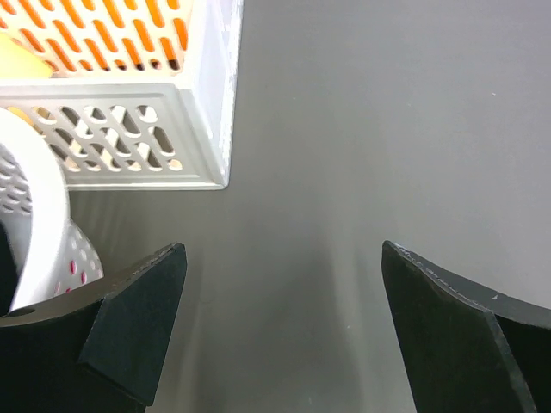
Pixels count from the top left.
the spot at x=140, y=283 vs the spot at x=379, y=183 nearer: the spot at x=140, y=283
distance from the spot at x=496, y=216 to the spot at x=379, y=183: 7.3 cm
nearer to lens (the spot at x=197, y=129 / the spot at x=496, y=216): the spot at x=197, y=129
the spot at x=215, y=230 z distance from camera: 20.3 cm
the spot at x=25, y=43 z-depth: 21.2 cm
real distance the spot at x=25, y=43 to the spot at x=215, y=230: 17.1 cm
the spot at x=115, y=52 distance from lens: 22.7 cm
